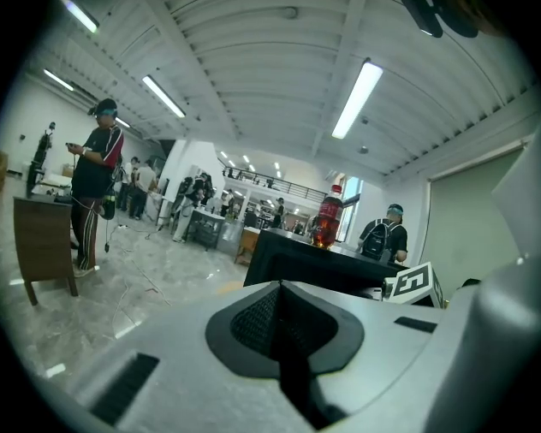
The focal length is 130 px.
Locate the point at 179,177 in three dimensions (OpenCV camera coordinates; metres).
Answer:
(-2.754, -1.176, 3.371)

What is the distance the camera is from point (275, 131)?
98.89 inches

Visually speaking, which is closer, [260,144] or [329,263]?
[329,263]

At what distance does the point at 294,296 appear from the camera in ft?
0.27

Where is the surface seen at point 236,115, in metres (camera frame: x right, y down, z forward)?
(-0.715, -2.118, 2.254)

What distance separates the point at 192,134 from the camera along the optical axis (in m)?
3.16

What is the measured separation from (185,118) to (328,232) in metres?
4.21

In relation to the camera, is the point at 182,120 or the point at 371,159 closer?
the point at 371,159

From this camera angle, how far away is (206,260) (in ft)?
7.51

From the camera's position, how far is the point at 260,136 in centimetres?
286.0

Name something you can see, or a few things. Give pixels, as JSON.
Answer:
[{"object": "person", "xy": [97, 186]}]

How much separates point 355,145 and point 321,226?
8.914 ft

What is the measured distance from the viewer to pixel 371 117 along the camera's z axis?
1.31 meters

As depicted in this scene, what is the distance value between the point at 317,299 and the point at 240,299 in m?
0.05

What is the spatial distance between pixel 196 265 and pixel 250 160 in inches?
140.10

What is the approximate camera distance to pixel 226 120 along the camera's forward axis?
7.614 ft

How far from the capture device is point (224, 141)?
3.05 m

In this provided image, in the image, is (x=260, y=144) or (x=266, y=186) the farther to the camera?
(x=266, y=186)
